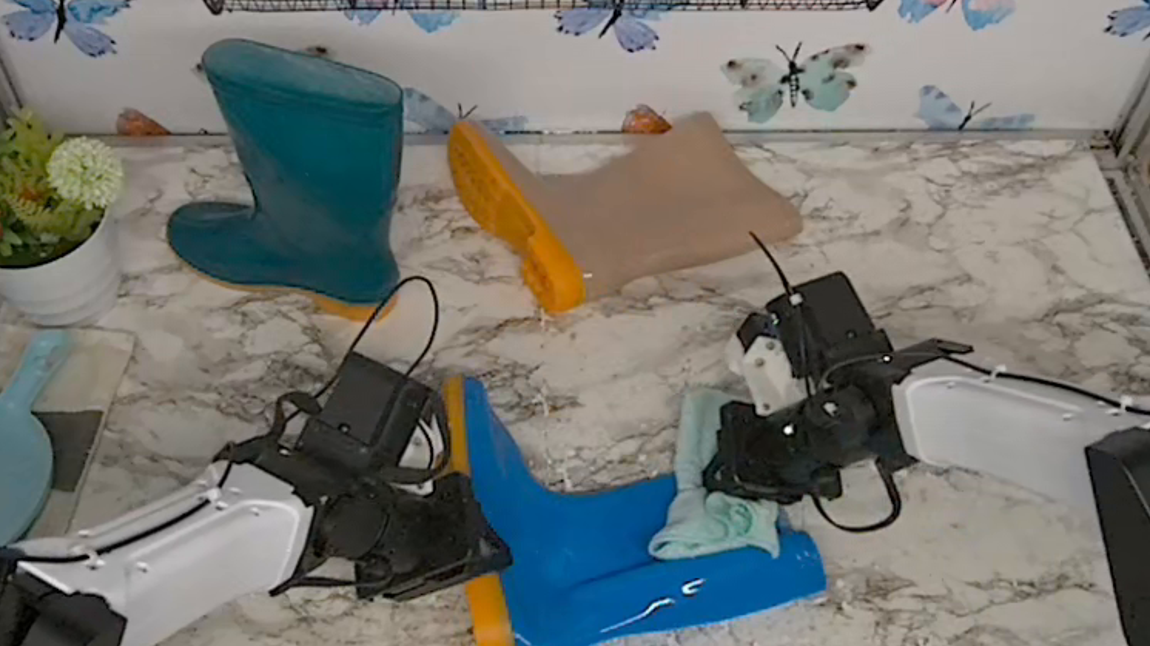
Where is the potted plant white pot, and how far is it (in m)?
(73, 282), 1.020 m
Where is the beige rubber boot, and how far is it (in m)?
(689, 188), 1.181 m
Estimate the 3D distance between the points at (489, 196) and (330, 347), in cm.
20.7
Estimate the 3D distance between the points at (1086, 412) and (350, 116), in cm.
57.0
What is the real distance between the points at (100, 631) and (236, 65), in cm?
56.6
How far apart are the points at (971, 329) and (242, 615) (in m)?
0.694
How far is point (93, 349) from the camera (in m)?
1.062
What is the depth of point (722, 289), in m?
1.113
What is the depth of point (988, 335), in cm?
107.5
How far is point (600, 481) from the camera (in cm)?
98.2
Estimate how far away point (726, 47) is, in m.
1.205
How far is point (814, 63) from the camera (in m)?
1.206
